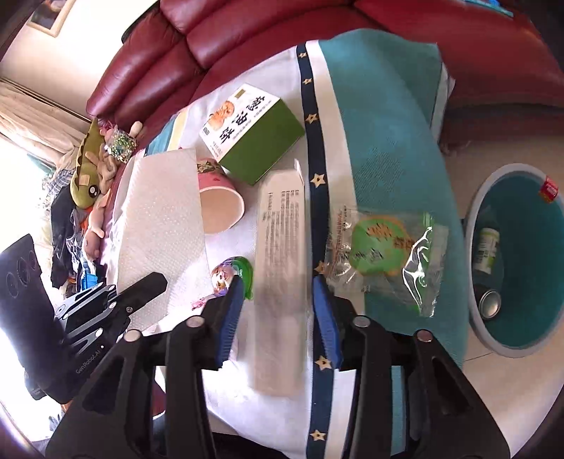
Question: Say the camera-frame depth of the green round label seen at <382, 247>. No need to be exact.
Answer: Around 0.14 m.

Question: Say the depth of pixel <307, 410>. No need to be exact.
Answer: Around 0.15 m.

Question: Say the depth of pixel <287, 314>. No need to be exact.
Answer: Around 0.12 m.

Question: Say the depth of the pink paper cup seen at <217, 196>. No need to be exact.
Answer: Around 0.24 m.

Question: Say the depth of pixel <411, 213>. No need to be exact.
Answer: Around 0.16 m.

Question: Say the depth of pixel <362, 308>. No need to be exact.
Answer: Around 0.16 m.

